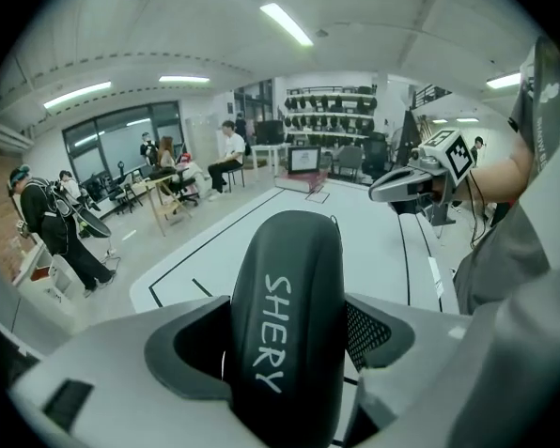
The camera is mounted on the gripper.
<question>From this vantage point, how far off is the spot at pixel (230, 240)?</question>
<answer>Its depth is about 33.5 centimeters.</answer>
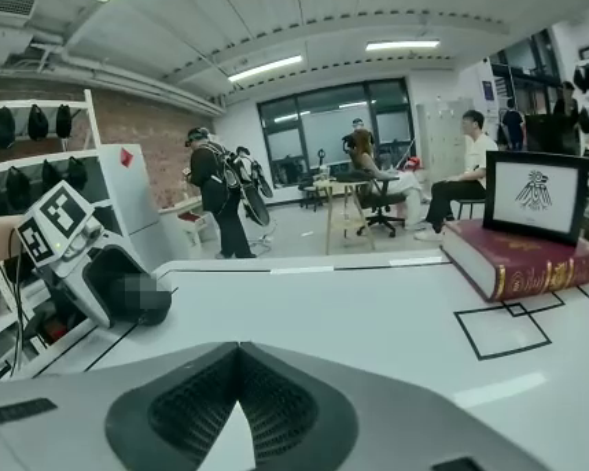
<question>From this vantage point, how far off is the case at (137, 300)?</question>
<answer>Its depth is about 20.3 centimeters.</answer>
